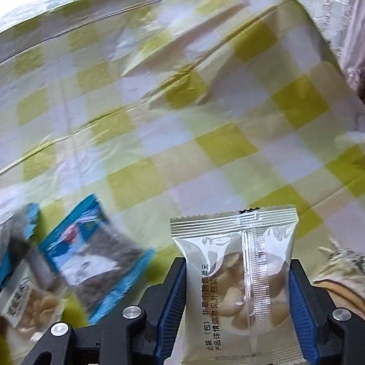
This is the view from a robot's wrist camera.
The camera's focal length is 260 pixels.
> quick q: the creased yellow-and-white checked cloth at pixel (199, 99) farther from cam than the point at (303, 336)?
Yes
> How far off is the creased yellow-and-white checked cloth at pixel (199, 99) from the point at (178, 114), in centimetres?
Approximately 3.3 cm
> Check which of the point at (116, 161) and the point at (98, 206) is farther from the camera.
The point at (116, 161)
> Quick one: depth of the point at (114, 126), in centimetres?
Approximately 32.6 cm
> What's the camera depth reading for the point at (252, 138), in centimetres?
Approximately 29.2 cm
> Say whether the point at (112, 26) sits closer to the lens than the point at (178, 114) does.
No
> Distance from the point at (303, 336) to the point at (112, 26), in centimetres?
Approximately 50.9 cm
